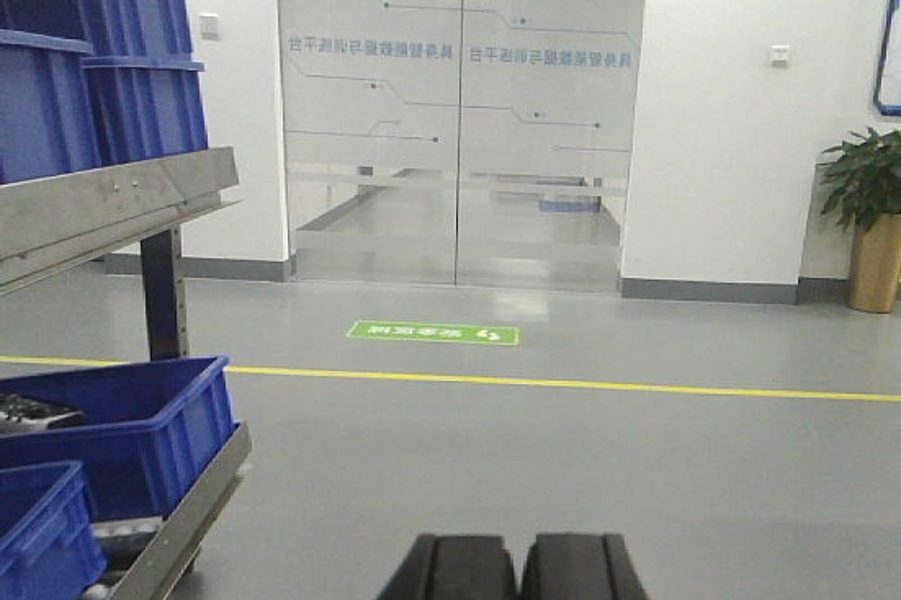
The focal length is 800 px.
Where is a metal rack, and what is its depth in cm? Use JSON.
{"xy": [59, 221], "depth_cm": 90.6}
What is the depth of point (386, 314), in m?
3.79
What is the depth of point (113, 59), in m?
1.05
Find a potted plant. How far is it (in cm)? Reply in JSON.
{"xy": [885, 175], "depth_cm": 398.5}
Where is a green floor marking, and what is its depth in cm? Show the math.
Pixel: (386, 331)
Endpoints: (352, 328), (519, 336)
Size in pixels = √((519 - 352)² + (336 - 328)²) = 167 px
Real size ≈ 74.1 cm
Depth = focal length · real size / size in pixels = 800 · 74.1 / 167 = 355.0 cm
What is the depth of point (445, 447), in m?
2.38
